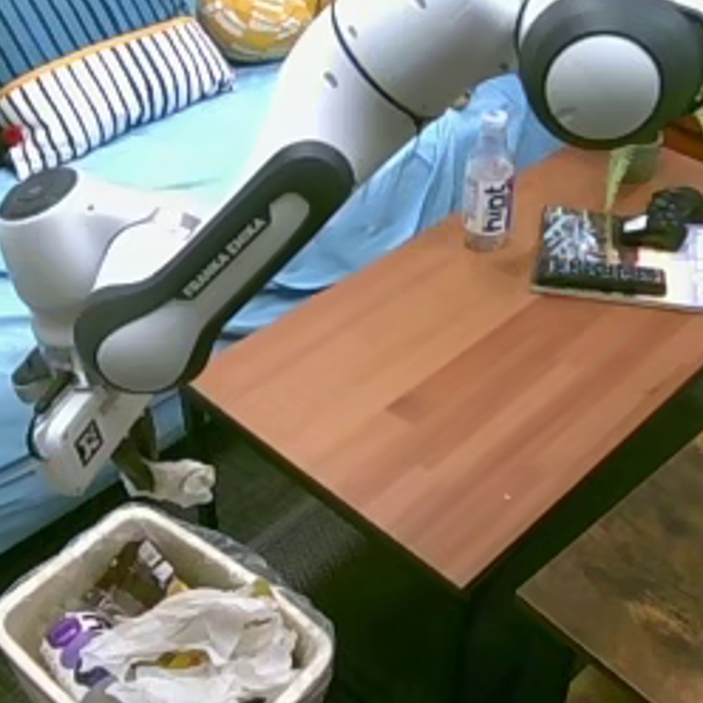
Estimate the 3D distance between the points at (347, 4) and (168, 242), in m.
0.232
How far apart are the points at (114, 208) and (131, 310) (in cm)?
11.2
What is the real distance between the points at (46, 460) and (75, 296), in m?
0.148
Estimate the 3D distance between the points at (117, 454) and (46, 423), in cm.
12.7
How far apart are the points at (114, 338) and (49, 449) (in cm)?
17.4
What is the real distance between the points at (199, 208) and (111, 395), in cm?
20.0
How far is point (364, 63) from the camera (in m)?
0.764
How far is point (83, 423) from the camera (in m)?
0.949
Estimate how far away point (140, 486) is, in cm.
107.7
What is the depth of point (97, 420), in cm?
97.1
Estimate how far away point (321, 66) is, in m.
0.776
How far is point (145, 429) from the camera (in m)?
1.052
